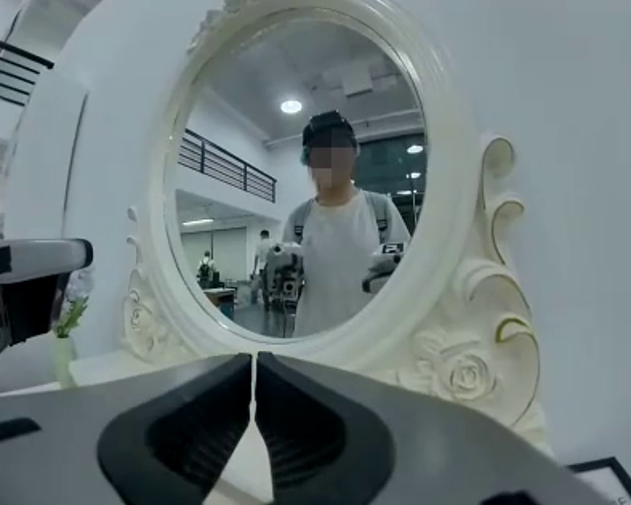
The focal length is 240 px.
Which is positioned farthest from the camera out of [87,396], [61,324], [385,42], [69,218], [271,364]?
[69,218]

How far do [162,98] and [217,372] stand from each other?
1.788ft

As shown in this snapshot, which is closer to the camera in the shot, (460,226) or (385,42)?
(460,226)

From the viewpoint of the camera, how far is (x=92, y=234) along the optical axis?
534 mm

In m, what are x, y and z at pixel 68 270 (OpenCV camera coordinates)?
(-0.182, 0.017, 0.123)

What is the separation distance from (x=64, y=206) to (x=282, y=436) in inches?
45.70

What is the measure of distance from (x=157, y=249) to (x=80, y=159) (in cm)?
74.8

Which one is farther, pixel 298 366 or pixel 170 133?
pixel 170 133

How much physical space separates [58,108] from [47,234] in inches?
22.47

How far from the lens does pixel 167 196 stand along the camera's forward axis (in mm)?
409

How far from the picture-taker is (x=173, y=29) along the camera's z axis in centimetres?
46.1

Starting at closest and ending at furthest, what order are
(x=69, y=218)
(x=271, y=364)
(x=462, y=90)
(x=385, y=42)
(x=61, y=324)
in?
(x=271, y=364), (x=462, y=90), (x=385, y=42), (x=61, y=324), (x=69, y=218)

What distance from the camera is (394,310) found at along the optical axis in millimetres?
244

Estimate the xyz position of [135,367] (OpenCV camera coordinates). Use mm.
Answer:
(-332, 231, 359)

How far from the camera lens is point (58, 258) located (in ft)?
0.376

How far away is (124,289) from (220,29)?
612 mm

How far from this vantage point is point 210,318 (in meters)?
0.357

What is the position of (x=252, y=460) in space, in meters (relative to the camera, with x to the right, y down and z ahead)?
(-0.056, 0.225, 0.210)

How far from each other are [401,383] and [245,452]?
184mm

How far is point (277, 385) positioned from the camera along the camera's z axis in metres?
0.087

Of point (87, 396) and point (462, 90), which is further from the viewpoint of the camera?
point (462, 90)

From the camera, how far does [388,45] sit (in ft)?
0.909

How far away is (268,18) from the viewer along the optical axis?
0.338 m
